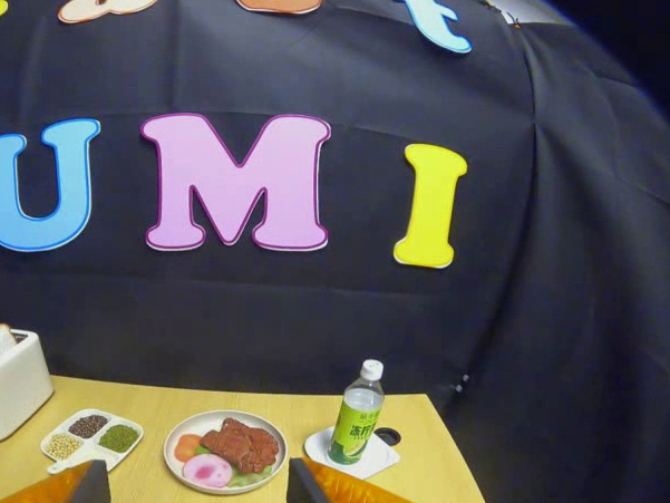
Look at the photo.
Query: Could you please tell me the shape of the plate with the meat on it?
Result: The plate is round.
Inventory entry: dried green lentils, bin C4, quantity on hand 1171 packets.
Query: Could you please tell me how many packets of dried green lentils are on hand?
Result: There are 1171 packets of dried green lentils on hand.
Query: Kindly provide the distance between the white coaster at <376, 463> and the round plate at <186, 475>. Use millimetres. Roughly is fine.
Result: 301 mm
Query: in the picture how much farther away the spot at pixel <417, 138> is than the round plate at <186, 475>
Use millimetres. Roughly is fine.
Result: 339 mm
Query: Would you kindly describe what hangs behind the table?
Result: A black cloth backdrop with large colourful letters on it hangs behind the table.
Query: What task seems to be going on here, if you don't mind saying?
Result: A gripper seems to be getting ready to handle the food and drink items laid out in front of it.
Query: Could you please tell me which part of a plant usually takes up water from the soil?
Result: The roots usually take up water from the soil.
